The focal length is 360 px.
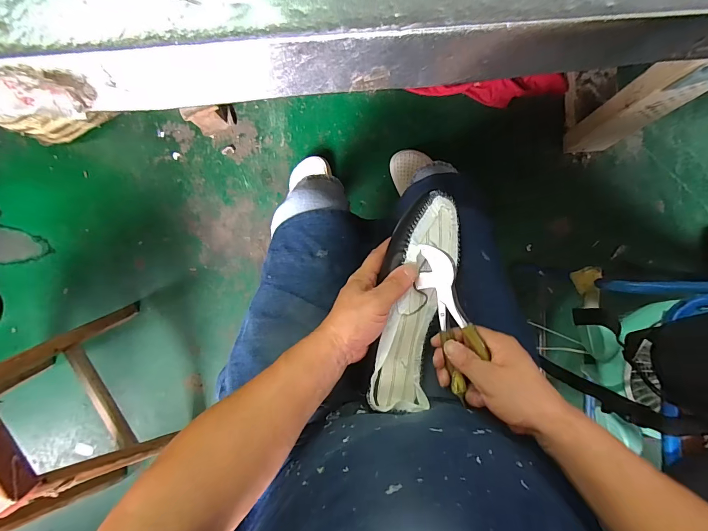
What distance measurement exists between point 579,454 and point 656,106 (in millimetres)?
697

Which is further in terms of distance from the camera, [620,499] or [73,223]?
[73,223]

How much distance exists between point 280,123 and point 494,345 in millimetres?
885

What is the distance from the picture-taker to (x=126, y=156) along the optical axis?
1.068 metres

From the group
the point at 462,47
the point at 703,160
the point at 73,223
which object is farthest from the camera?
the point at 73,223

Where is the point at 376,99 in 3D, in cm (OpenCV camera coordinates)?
(6.2, -44.4, 98.5)

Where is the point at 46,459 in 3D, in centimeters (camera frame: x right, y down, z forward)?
(-89.8, 56.8, 104.2)

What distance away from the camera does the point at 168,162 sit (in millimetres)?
1052

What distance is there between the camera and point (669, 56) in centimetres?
31.0

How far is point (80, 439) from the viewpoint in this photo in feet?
3.328

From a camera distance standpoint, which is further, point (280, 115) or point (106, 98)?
point (280, 115)

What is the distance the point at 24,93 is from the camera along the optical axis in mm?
336

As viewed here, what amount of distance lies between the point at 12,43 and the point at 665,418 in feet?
2.708

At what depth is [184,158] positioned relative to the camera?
3.444 feet

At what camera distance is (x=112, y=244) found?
103.1 cm

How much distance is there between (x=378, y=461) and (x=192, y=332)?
0.864m

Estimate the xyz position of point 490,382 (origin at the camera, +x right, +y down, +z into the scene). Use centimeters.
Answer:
(13.0, 11.2, 33.9)

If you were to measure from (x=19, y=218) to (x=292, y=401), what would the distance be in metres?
1.260

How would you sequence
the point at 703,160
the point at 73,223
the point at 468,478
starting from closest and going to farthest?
the point at 468,478 < the point at 703,160 < the point at 73,223

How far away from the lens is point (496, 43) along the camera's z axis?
29.1 cm

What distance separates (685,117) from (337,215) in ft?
3.386

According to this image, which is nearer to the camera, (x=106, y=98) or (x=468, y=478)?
(x=468, y=478)

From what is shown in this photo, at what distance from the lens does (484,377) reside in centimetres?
34.2
